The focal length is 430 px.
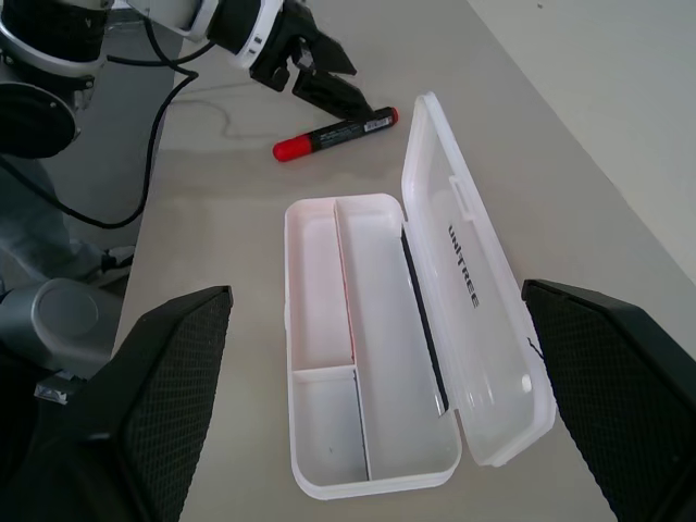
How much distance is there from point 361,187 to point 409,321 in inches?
5.09

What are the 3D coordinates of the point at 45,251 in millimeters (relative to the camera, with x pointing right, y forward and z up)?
(-659, 945, 22)

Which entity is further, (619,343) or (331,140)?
(331,140)

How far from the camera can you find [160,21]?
29.5cm

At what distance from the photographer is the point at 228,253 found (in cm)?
31.9

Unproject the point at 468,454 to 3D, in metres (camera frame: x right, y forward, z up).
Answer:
(0.070, 0.237, -0.107)

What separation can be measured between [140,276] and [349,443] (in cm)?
18.8

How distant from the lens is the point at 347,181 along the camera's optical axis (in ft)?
1.202

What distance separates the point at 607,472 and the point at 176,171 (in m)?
0.376

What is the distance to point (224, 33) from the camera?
0.304m

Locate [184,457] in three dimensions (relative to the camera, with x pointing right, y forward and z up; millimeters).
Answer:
(-26, 71, -33)

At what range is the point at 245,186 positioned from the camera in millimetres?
363

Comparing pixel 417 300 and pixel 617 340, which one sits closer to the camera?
pixel 617 340

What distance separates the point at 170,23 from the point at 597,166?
1.189 ft

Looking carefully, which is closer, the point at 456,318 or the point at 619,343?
the point at 619,343

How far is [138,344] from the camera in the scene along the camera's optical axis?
69 mm

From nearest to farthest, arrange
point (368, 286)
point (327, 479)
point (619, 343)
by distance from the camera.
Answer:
point (619, 343) < point (327, 479) < point (368, 286)

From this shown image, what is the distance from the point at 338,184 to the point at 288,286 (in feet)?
0.373

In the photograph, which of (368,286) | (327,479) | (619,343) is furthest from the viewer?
(368,286)

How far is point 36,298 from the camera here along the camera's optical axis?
0.402m

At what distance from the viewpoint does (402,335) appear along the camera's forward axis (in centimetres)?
28.1

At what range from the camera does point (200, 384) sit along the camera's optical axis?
80 mm

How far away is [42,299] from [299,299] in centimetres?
27.9
